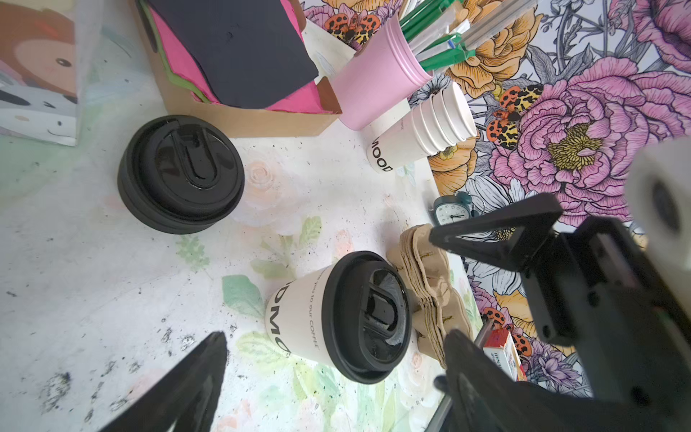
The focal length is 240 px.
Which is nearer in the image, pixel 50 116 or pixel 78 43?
pixel 78 43

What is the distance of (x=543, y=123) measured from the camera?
0.62m

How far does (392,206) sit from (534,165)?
0.46 metres

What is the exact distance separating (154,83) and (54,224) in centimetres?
13.8

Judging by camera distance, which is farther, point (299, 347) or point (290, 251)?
point (290, 251)

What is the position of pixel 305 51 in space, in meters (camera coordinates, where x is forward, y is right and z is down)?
(0.339, -0.045, -0.207)

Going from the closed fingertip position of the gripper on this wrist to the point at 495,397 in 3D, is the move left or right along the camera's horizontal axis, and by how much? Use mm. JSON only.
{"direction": "right", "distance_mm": 44}

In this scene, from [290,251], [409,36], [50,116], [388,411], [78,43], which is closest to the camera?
[78,43]

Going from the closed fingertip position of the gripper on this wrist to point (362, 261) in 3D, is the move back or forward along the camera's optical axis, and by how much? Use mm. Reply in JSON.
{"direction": "forward", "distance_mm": 104}

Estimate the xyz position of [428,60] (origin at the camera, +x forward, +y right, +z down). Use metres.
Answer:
(0.354, 0.132, -0.203)

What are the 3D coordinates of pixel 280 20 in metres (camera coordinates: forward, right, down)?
(0.316, -0.075, -0.231)

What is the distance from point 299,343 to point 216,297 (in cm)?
8.2

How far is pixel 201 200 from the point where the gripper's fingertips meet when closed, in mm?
150

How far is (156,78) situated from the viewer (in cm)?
22.3

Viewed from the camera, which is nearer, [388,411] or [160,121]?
[160,121]

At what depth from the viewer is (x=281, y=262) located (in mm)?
266

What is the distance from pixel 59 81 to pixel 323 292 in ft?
0.65

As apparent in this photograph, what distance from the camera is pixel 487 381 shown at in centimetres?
7.0

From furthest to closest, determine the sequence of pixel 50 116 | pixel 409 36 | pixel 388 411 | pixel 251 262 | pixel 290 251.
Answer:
1. pixel 409 36
2. pixel 388 411
3. pixel 290 251
4. pixel 251 262
5. pixel 50 116

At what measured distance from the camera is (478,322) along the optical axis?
2.053ft

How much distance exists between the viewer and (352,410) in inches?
10.91

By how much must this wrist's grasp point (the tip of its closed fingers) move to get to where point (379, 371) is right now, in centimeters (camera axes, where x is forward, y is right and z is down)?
(8.5, 3.1, 6.3)

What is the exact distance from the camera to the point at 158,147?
0.18 metres

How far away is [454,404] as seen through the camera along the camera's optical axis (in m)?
0.09

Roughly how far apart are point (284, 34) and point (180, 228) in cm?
25.9

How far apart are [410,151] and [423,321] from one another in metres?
0.27

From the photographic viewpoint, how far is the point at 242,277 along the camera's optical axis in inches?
9.16
